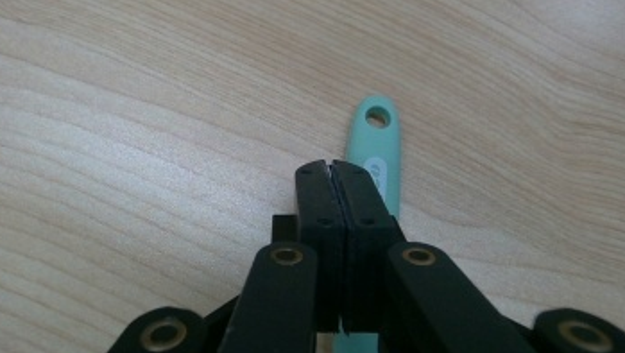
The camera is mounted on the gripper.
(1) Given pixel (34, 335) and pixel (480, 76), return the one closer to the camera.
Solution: Pixel (34, 335).
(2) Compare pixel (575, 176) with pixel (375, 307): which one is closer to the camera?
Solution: Pixel (375, 307).
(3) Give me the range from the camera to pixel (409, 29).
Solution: Approximately 14.1 centimetres.
